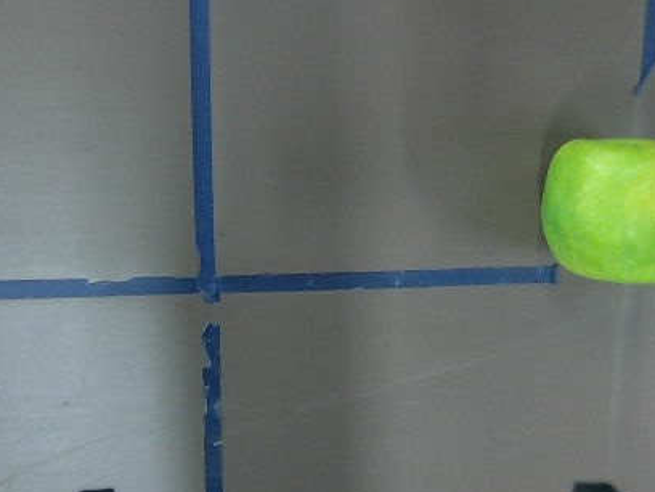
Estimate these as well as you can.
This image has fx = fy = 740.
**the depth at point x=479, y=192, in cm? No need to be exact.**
41 centimeters

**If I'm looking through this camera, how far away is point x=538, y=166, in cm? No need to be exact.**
42 centimeters

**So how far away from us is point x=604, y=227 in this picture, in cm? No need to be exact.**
36 centimeters

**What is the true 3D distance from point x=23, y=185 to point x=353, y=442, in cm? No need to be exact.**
23 centimeters

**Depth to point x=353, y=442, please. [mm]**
427 millimeters

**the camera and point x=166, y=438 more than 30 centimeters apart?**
yes

